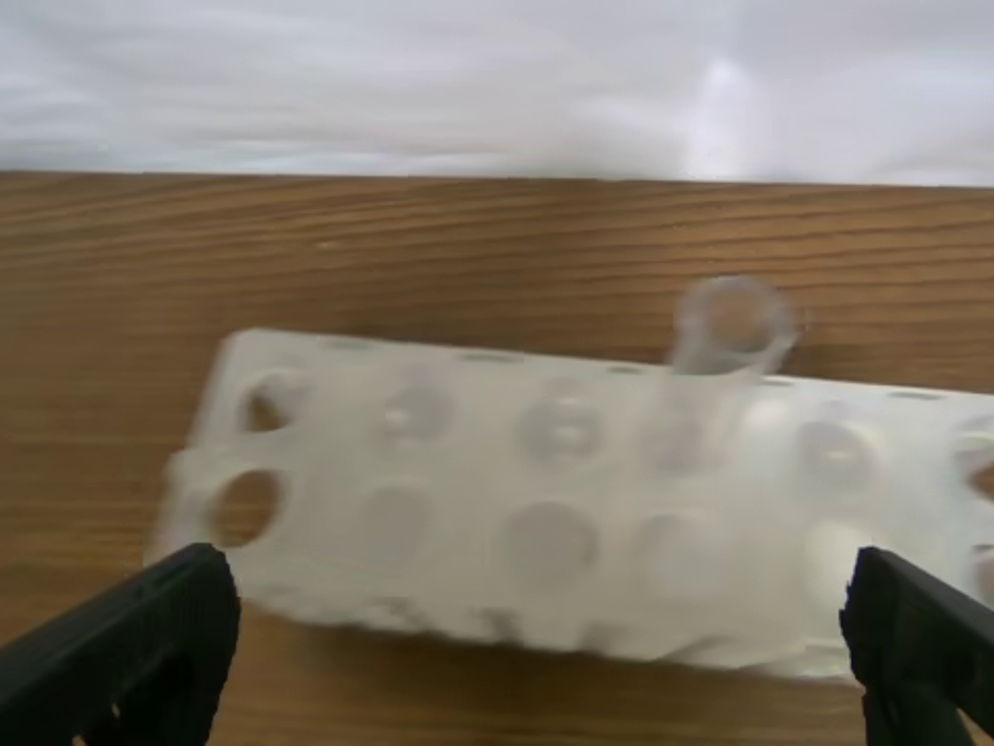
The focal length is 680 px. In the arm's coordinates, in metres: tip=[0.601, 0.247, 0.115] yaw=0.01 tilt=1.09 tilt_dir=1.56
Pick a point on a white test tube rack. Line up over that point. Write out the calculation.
White test tube rack: at (603, 508)
Spot straight below the gripper: (550, 621)
Error right in the image ≈ 0.010 m
Error up in the image ≈ 0.022 m
Image right, in the arm's axes = (cos(yaw), sin(yaw)) = (cos(0.01), sin(0.01)) = (1.000, 0.010)
Image up, in the arm's axes = (-sin(yaw), cos(yaw)) = (-0.010, 1.000)
Move = error right × image right + error up × image up = 0.010 × (1.000, 0.010) + 0.022 × (-0.010, 1.000) = (0.010, 0.022) m
Target = tip + move = (0.601, 0.247) + (0.010, 0.022) = (0.611, 0.269) m
Length of the move = √(0.010² + 0.022²) = 0.024 m
Lined up to begin with (within 0.02 m)? 0.024 ≥ 0.02, so no
